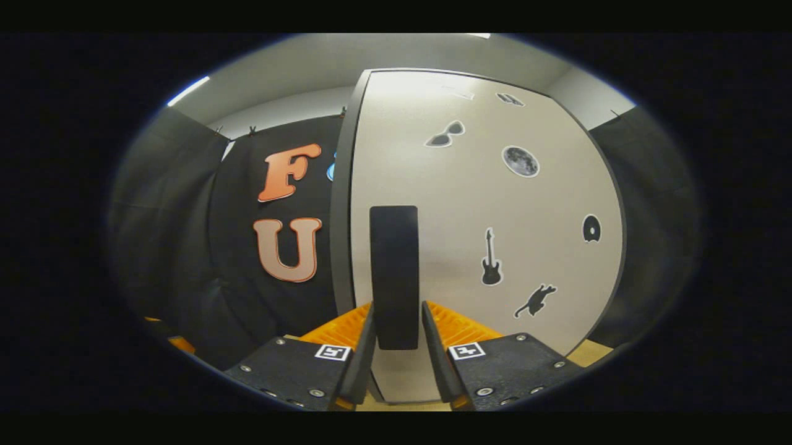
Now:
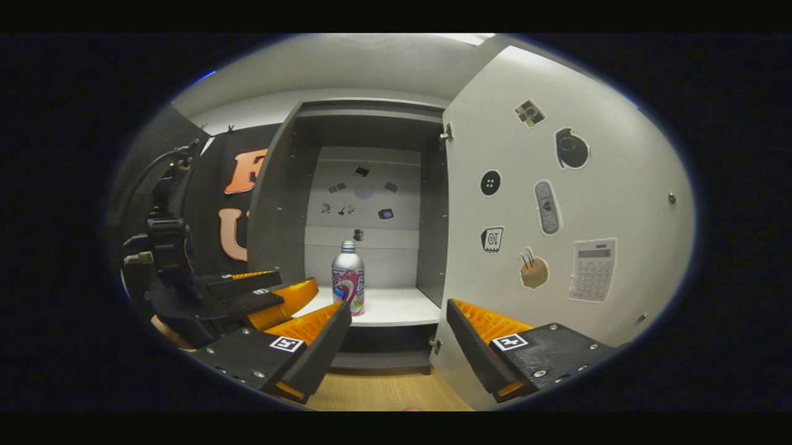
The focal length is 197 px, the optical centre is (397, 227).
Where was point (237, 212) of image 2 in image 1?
[277, 223]
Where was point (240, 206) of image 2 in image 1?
[280, 216]
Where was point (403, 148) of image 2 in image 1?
hidden
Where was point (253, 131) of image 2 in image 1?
[283, 129]
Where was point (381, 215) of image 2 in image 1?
hidden
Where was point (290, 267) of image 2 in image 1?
hidden
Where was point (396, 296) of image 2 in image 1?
hidden
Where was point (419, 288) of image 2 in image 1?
hidden
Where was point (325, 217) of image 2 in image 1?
hidden
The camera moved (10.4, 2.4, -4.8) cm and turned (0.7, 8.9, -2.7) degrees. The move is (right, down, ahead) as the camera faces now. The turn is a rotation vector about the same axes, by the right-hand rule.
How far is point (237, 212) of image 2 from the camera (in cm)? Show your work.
Same point in image 1: (277, 223)
Lens distortion: too large to triangulate
Depth ≈ 65.8 cm
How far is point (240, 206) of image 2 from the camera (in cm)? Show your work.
Same point in image 1: (280, 216)
Lens distortion: too large to triangulate
Depth ≈ 66.3 cm
